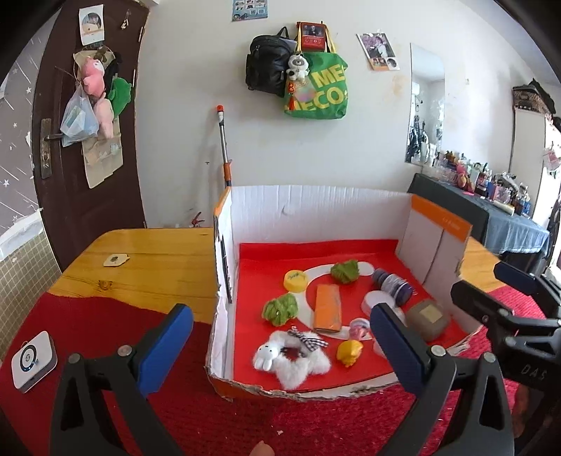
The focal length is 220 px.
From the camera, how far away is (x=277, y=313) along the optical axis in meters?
0.20

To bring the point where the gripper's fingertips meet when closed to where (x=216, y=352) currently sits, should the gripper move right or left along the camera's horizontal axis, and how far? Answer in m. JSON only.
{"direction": "left", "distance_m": 0.047}

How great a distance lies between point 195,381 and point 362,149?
1.29 metres

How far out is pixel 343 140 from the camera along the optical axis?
1.09m

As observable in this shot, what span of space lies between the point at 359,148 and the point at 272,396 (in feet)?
4.19

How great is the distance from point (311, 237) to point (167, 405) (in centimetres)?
27.0

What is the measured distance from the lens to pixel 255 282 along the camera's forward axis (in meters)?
0.27

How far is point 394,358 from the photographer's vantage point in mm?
74

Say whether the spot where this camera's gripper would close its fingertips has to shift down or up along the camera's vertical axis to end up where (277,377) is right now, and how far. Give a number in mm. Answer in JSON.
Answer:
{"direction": "down", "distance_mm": 67}

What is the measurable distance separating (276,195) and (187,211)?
1.22 metres

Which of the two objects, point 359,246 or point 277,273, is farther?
point 359,246

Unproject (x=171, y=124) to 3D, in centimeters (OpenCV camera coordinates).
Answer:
(-66.3, -71.8, 103.3)

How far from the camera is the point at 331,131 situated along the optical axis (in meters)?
1.06

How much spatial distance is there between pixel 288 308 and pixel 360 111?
3.989 ft

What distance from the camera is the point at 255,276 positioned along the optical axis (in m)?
0.28

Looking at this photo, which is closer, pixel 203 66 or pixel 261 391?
pixel 261 391

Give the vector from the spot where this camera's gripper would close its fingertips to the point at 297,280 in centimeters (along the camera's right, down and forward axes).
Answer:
(2.0, 0.9, 12.4)

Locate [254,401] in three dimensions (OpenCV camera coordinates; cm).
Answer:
(-2.1, 12.4, 13.6)

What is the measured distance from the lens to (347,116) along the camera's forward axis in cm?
101.5

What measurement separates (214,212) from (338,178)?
1165 millimetres

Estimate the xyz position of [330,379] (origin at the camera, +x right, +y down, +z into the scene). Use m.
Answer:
(0.040, 0.110, 0.147)

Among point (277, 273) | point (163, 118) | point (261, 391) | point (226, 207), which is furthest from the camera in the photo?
point (163, 118)

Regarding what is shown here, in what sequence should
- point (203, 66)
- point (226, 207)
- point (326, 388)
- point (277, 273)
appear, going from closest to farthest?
1. point (326, 388)
2. point (226, 207)
3. point (277, 273)
4. point (203, 66)

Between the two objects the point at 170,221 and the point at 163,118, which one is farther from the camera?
the point at 170,221

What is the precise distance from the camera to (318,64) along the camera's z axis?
2.484ft

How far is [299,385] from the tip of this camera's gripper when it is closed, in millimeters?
74

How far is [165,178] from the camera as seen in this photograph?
120.3cm
